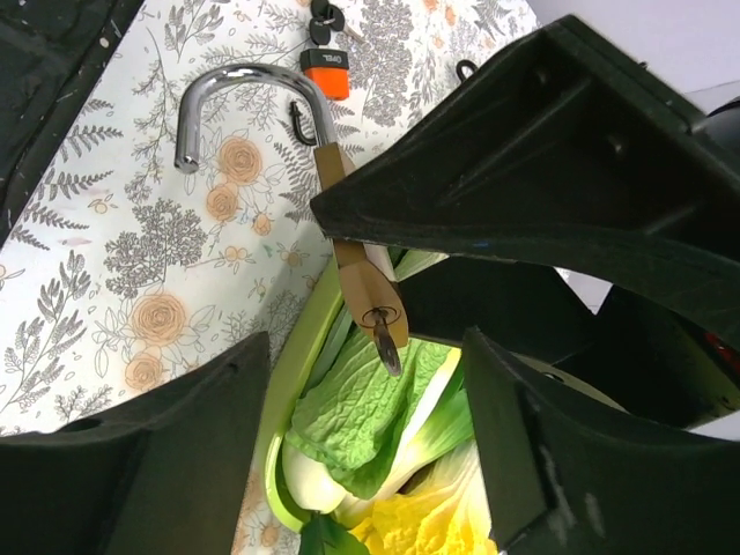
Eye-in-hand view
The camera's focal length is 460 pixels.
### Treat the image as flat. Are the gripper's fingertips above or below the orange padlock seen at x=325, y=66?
below

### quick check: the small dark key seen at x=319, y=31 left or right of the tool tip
left

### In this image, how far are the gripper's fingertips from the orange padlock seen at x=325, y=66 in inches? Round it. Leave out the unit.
13

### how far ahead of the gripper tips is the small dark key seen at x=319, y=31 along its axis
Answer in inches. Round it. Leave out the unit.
14

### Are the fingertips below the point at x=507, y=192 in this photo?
yes

